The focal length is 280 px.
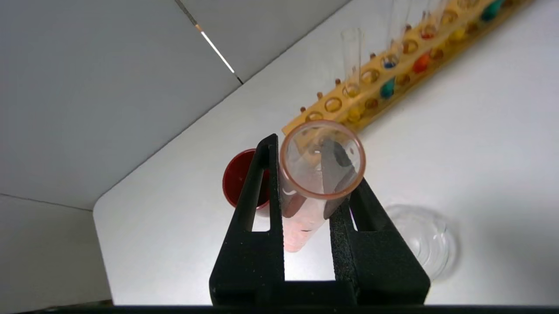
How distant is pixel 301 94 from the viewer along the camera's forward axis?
485mm

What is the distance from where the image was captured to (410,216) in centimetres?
35.9

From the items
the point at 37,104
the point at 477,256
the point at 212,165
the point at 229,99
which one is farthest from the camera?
the point at 229,99

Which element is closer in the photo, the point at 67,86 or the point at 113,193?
the point at 67,86

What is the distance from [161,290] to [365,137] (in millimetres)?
401

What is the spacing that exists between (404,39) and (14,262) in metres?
0.851

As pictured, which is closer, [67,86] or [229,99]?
[67,86]

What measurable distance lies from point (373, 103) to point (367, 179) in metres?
0.115

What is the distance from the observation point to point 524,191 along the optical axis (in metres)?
0.328

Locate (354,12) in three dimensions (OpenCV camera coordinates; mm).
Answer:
(141, -257, 506)

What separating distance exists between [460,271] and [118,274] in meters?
0.524

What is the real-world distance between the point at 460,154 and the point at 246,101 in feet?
1.142

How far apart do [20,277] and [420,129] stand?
2.936ft

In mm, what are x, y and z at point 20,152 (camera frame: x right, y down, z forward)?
(-380, -4, 414)

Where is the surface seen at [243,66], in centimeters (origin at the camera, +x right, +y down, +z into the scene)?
(-6.0, -16.0, 50.5)

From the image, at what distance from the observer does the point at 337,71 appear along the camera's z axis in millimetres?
476

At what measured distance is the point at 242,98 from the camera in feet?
1.732

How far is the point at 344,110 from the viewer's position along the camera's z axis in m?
0.350

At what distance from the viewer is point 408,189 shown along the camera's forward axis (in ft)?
1.224

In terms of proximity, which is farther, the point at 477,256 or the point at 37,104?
the point at 37,104

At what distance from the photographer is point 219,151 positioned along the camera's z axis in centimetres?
50.4

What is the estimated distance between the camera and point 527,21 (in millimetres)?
397

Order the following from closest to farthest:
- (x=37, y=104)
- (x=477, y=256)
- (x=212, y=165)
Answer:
(x=477, y=256) → (x=37, y=104) → (x=212, y=165)
